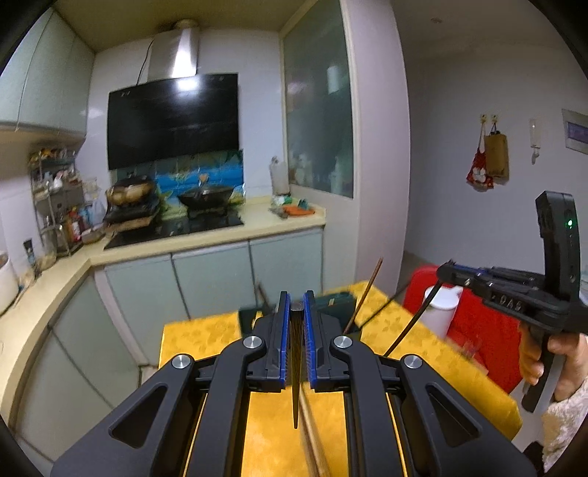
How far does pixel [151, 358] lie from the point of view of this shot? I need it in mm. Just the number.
1001
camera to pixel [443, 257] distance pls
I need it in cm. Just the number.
186.5
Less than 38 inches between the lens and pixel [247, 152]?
No
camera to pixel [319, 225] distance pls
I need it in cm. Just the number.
113.0
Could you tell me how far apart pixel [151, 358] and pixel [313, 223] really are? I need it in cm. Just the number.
120.7
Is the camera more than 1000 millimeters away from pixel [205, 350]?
No
